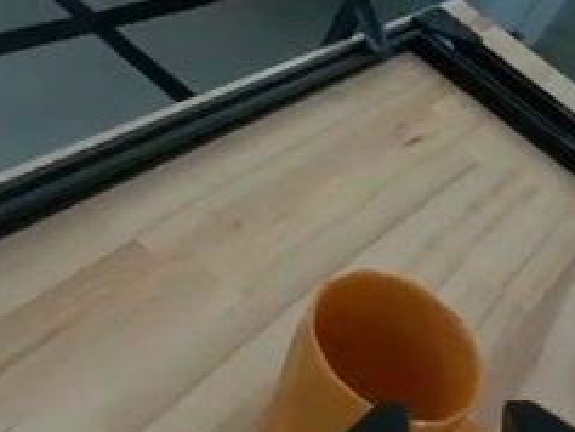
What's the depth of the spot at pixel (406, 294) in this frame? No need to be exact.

roughly 38 cm

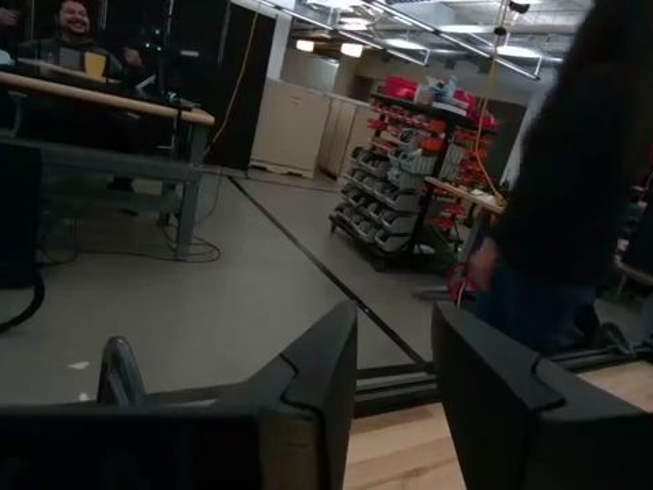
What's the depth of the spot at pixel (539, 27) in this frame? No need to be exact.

roughly 457 cm

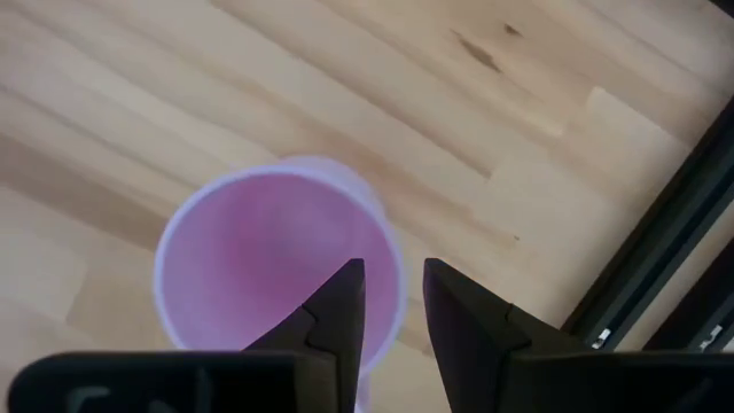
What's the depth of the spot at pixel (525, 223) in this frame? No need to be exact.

roughly 22 cm

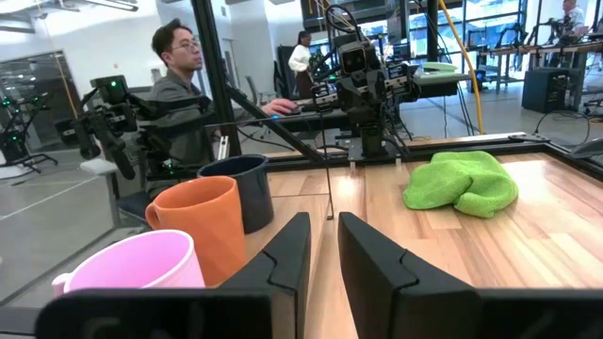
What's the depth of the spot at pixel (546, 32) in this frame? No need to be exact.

roughly 410 cm

